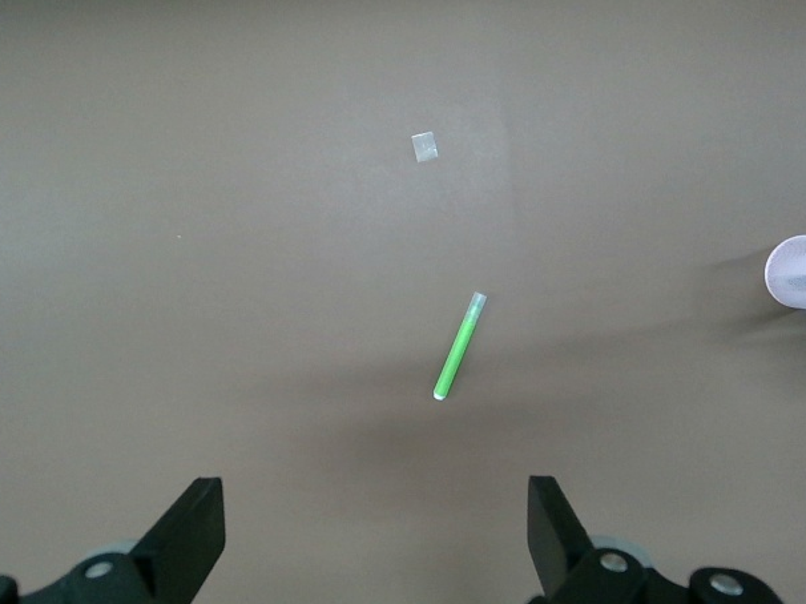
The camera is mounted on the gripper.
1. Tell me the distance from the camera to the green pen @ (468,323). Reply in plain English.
In camera coordinates, the green pen @ (468,323) has a depth of 585 millimetres.
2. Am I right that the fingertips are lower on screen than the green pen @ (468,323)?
Yes.
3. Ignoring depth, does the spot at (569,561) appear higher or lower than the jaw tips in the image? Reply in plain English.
The spot at (569,561) is lower in the image.
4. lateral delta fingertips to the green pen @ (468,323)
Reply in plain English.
In the left-right direction, the green pen @ (468,323) is displaced from the claw by 76 millimetres right.
